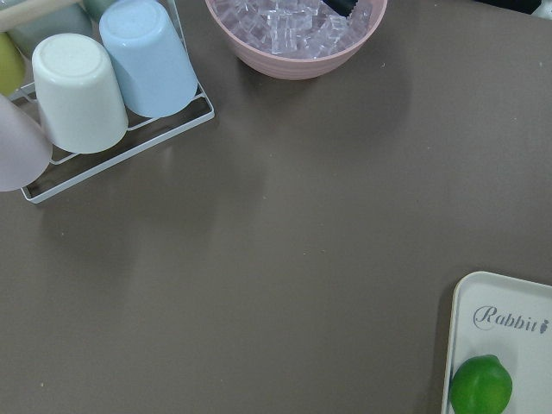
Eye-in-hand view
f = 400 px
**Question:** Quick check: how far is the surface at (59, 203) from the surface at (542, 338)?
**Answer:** 562 millimetres

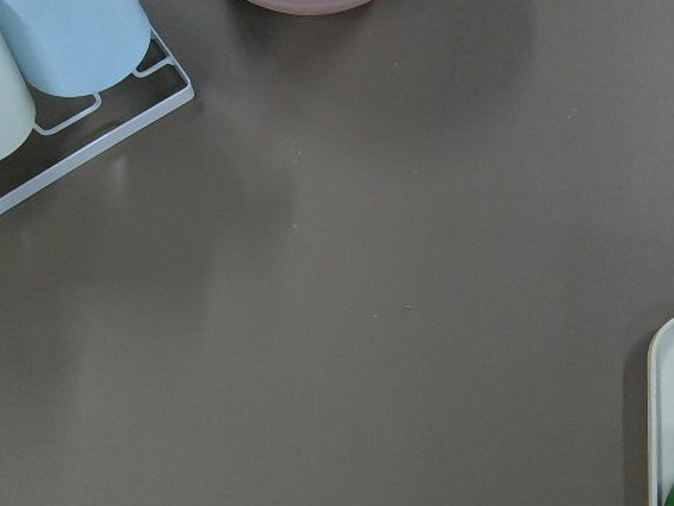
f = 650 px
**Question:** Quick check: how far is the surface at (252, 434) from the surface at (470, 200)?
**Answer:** 207 millimetres

